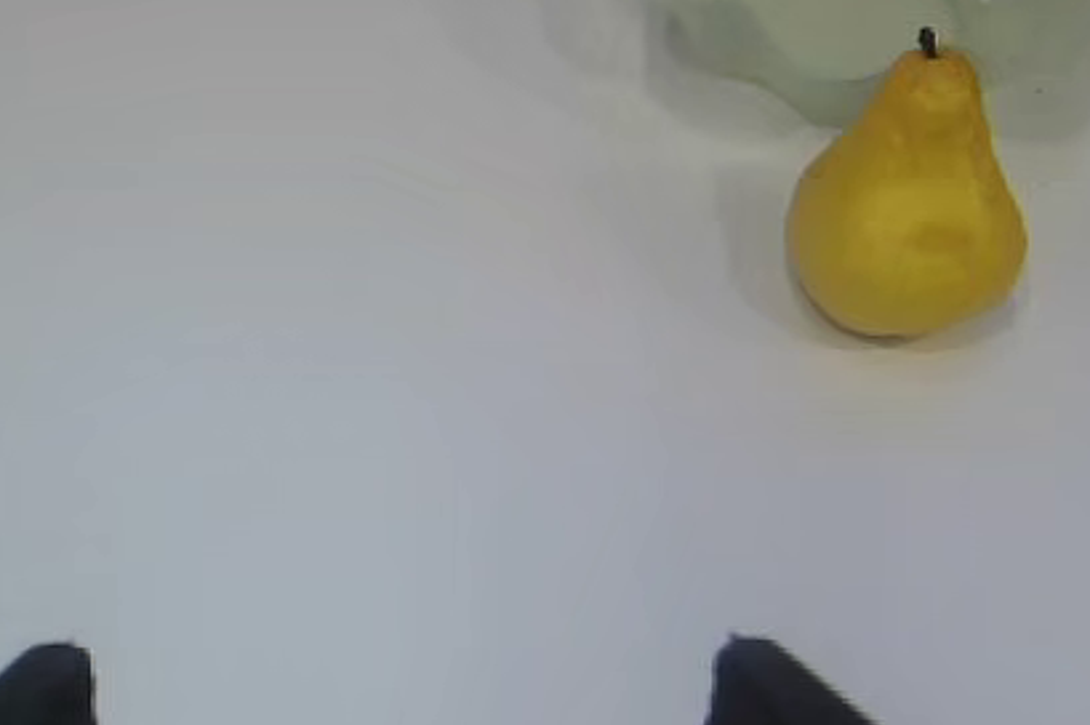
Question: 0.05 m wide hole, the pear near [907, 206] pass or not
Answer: No

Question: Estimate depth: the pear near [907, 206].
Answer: 39.2 cm

